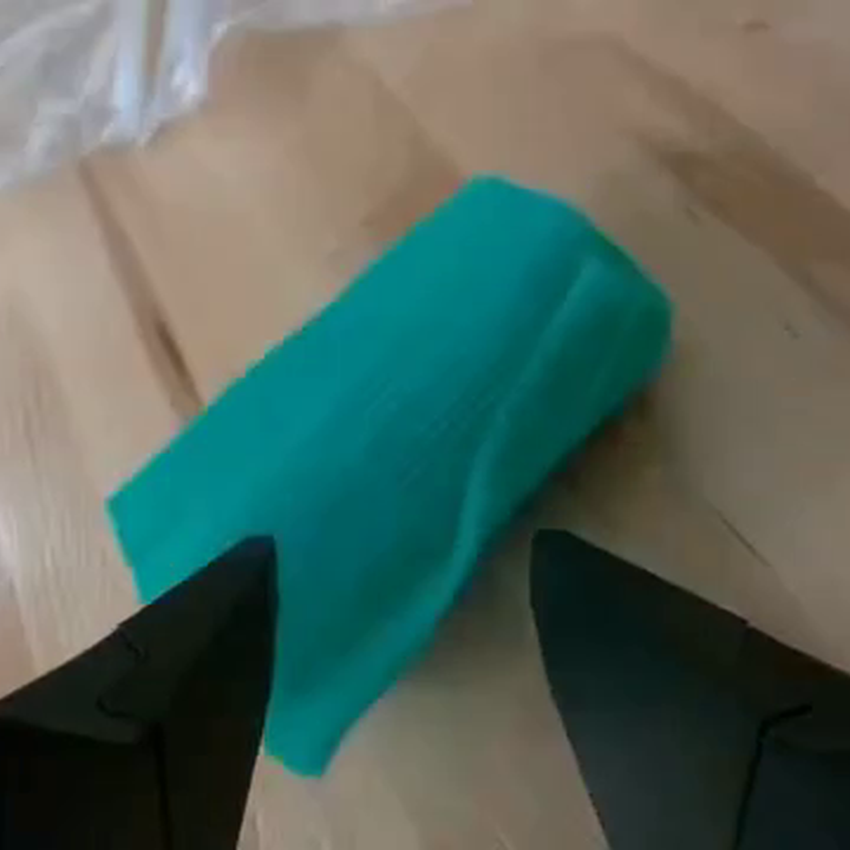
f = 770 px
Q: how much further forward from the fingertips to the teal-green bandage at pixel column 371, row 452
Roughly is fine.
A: 3 centimeters.
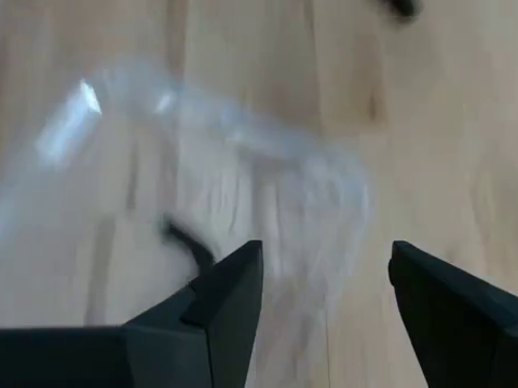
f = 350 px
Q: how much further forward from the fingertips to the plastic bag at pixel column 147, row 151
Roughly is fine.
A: 11 centimeters.
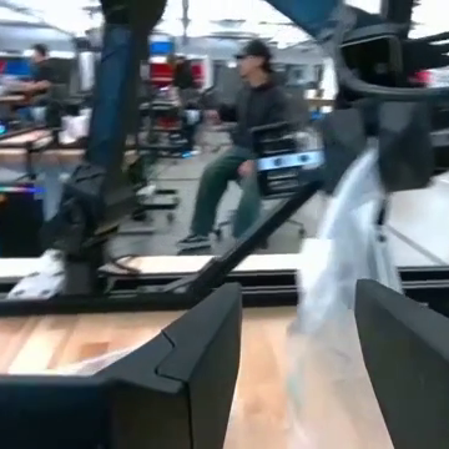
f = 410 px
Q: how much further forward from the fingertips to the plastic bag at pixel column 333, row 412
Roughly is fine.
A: 18 centimeters.
